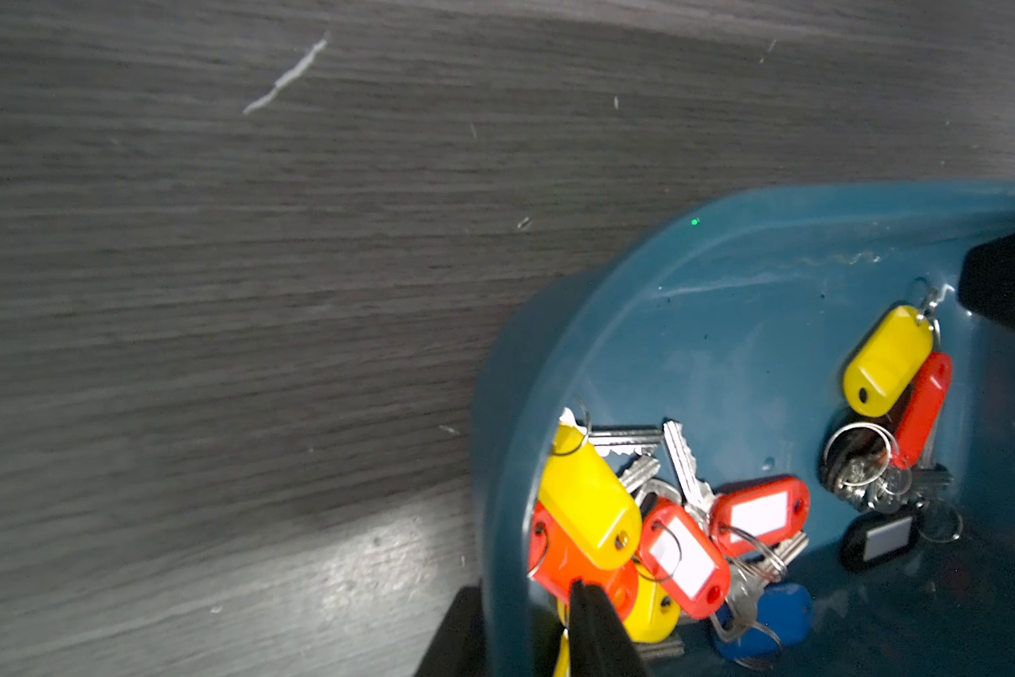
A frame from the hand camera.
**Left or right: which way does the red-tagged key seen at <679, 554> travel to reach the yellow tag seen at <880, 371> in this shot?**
right

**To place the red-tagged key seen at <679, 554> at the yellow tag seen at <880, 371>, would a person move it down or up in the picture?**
up

